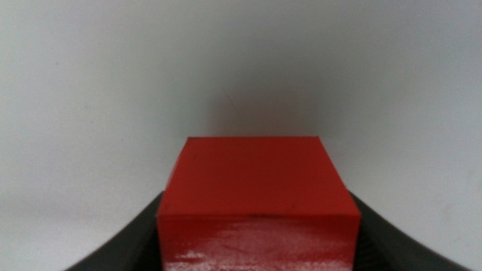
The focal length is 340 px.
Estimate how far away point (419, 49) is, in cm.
12.7
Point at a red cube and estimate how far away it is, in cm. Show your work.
Pixel: (258, 213)
Opposite edges: (161, 204), (354, 204)
Size in pixels = 354 - 161 = 193 px
Physical size ~ 5.1 cm
Depth = focal length * physical size / size in pixels = 340 * 5.1 / 193 = 9.0 cm
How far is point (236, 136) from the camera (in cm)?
13.3
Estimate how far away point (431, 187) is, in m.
0.146
